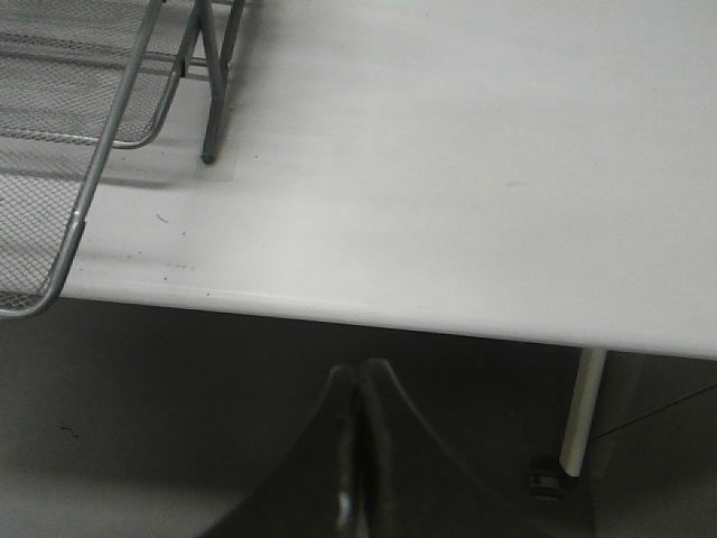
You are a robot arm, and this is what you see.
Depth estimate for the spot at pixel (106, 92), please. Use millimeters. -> The spot at pixel (106, 92) sits about 449 millimeters away.
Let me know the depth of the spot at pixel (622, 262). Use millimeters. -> I'd estimate 415 millimeters.
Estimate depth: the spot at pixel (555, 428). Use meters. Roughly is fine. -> Its depth is about 1.07 meters.
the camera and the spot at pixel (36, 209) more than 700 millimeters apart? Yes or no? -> no
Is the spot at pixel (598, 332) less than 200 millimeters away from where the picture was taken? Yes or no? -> no
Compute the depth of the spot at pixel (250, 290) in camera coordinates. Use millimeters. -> Roughly 385 millimeters from the viewpoint.
